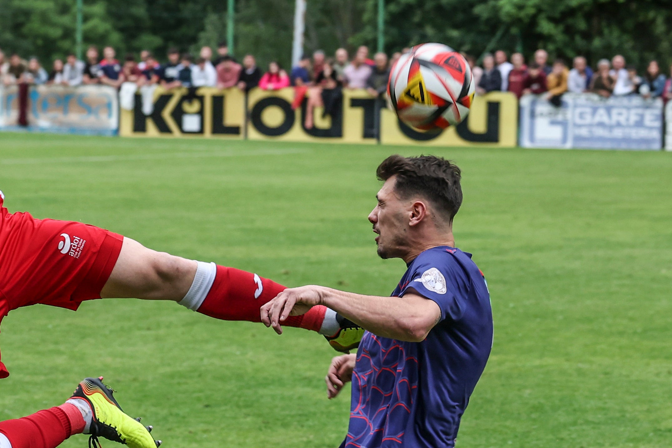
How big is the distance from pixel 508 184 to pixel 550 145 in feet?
37.4

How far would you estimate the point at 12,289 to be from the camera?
230 inches

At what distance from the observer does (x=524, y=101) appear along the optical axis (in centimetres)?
3380

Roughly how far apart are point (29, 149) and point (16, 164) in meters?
5.20

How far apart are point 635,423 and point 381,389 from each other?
14.3 feet

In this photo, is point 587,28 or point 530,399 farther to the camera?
point 587,28

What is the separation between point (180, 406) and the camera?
820 centimetres

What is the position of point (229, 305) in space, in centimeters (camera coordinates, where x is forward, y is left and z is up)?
(587, 46, -35)

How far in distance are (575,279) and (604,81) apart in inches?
836

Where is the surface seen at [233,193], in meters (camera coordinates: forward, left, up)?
(20.38, 1.54, 0.47)

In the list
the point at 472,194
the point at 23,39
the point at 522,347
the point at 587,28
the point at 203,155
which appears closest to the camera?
the point at 522,347

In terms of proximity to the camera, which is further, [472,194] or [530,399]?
[472,194]

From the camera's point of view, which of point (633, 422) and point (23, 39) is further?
point (23, 39)

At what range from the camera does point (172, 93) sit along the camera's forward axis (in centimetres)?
3628

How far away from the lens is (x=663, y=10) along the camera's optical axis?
4419 cm

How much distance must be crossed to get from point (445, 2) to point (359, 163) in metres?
21.2

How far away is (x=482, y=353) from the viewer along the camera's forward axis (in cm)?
409

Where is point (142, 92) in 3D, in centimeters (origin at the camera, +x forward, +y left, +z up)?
(3645, 521, 354)

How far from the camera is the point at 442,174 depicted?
4.12 metres

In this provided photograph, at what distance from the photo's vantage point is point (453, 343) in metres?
4.00

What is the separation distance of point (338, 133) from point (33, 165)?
11974 millimetres

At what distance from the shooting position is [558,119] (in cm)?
3371

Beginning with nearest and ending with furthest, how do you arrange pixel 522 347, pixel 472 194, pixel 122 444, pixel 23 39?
pixel 122 444
pixel 522 347
pixel 472 194
pixel 23 39
